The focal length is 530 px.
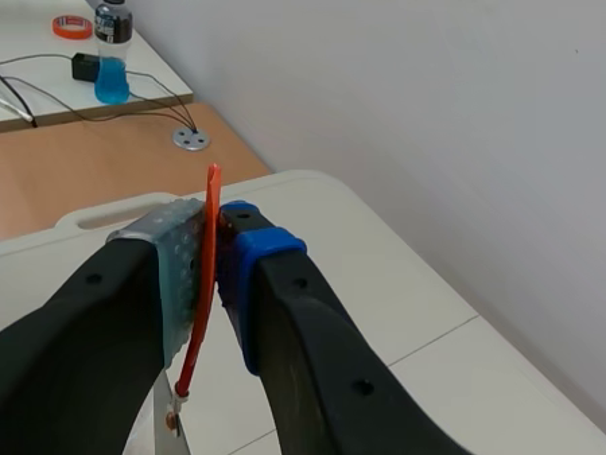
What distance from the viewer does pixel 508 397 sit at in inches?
19.52

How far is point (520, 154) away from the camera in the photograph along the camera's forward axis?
0.635 m

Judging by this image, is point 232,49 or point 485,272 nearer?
point 485,272

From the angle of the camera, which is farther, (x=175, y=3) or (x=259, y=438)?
(x=175, y=3)

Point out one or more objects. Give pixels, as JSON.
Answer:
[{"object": "orange handle", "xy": [194, 354]}]

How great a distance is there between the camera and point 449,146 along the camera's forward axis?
0.707 metres

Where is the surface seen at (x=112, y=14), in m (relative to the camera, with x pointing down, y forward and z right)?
(-0.389, 0.919, -0.346)

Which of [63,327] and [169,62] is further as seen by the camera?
[169,62]

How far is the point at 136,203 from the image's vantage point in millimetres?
569

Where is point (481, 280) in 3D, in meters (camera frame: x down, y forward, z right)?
(0.071, 0.731, 0.239)

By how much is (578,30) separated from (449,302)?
0.310 m

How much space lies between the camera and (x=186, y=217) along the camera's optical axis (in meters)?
0.112

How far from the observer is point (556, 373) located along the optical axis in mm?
687

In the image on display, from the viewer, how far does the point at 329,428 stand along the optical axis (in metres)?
0.061

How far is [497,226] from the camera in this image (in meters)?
0.688

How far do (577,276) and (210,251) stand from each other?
606 mm

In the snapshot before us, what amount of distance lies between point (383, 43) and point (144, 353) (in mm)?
715

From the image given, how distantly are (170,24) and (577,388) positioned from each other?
1.045m
